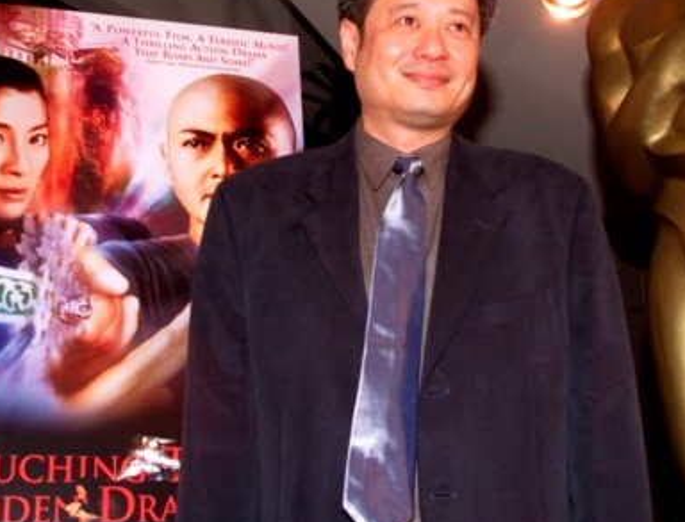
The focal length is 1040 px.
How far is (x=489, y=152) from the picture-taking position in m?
1.67

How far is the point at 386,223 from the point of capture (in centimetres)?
153

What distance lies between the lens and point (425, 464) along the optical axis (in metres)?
1.40

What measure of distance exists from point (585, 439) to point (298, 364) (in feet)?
1.37

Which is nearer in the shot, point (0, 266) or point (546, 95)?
point (0, 266)

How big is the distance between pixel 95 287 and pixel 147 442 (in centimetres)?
37

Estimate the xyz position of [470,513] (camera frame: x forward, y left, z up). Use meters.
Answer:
(1.38, -0.17, -0.33)

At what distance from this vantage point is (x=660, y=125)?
2.67 meters

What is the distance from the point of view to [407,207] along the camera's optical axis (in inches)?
60.7

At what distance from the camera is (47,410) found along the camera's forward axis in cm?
230

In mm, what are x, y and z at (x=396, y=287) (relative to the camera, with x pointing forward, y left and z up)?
(1481, -77, -37)

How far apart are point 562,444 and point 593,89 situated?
5.98 feet

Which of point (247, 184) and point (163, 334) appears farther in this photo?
point (163, 334)

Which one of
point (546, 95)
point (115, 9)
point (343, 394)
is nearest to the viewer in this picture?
point (343, 394)

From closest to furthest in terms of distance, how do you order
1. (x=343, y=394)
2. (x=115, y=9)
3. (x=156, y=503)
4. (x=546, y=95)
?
(x=343, y=394) → (x=156, y=503) → (x=115, y=9) → (x=546, y=95)

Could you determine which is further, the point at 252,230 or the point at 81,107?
the point at 81,107

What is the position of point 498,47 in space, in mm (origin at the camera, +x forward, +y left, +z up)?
(4071, -619, 848)

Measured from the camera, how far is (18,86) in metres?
2.43

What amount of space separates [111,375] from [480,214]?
1118mm

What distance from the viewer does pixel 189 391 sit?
1540 mm

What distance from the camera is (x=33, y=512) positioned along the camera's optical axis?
7.33ft

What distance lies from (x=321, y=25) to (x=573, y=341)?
3073mm

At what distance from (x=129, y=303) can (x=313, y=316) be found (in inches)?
39.2
